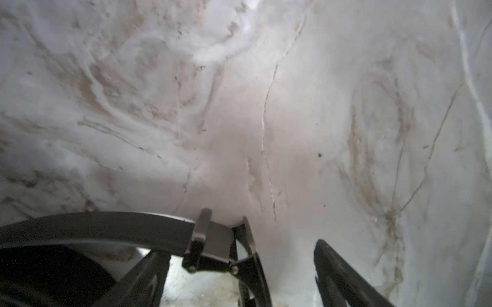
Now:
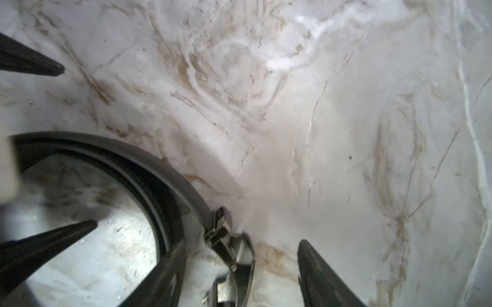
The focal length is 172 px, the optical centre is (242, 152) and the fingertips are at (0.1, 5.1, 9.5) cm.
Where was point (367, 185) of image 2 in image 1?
[345, 183]
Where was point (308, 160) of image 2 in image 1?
[267, 168]
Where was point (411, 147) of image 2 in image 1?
[396, 127]
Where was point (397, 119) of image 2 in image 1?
[375, 96]
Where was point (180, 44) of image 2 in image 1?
[75, 56]
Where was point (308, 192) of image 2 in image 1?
[273, 207]
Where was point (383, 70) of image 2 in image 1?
[350, 35]
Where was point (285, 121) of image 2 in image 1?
[230, 126]
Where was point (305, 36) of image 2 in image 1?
[239, 10]
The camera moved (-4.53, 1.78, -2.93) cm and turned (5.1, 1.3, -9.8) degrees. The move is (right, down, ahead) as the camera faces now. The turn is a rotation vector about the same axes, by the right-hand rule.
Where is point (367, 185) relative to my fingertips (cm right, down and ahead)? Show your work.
Same point in image 1: (345, 183)
Lens distortion: small
With the camera's turn undone = (345, 183) rotated by (-5.1, -1.3, 9.8) degrees = (334, 216)
Parallax in x = 334 - 367 = -33 px
Pixels from centre = 334 - 242 = 92 px
Depth = (focal length × move right - pixels from centre × move ahead) / parallax = (172 × (-4.53) - 92 × (-2.93)) / (-33) = (-779.16 - (-269.56)) / (-33) = -509.6 / (-33) = 15.4 cm
Right of the camera ≈ 11.3 cm
Down from the camera ≈ 2.7 cm
Offset = (right, down, depth) - fingertips = (11.3, 2.7, 15.4) - (0.1, 5.1, 9.5) = (11.2, -2.4, 5.9) cm
Is that point where the fingertips would close? no
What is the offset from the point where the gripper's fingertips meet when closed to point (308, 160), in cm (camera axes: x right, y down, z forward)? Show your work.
Same point in image 1: (267, 168)
Lens distortion: small
With the camera's turn undone = (267, 168) rotated by (-5.1, -1.3, 9.8) degrees = (259, 187)
Parallax in x = 259 - 308 = -49 px
Pixels from centre = 259 - 242 = 17 px
Depth = (focal length × move right - pixels from centre × move ahead) / parallax = (172 × (-4.53) - 17 × (-2.93)) / (-49) = (-779.16 - (-49.81)) / (-49) = -729.35 / (-49) = 14.9 cm
Right of the camera = (x - centre x) × depth / focal length = (308 - 242) × 14.9 / 172 = 5.7 cm
Down from the camera = (y - centre y) × depth / focal length = (160 - 152) × 14.9 / 172 = 0.7 cm
Offset = (right, down, depth) - fingertips = (5.7, 0.7, 14.9) - (0.1, 5.1, 9.5) = (5.6, -4.4, 5.4) cm
Is that point where the fingertips would close? no
